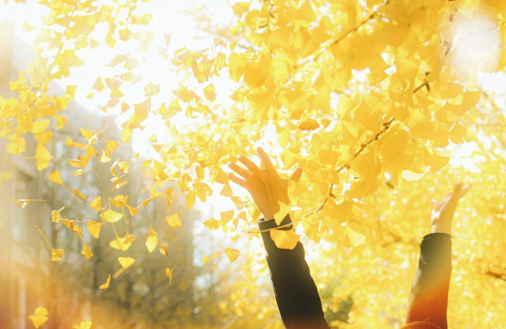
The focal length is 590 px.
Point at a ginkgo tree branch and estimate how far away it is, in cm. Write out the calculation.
Pixel: (332, 185)
Edges: (248, 232), (394, 118)
Size in the image = sqrt((394 - 248)^2 + (232 - 118)^2) = 185 px
Actual size ≈ 46.0 cm
Depth = focal length * actual size / size in the image = 590 * 46.0 / 185 = 146.7 cm
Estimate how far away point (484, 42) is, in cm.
129.5
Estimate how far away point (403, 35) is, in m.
1.204
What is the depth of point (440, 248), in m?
2.110
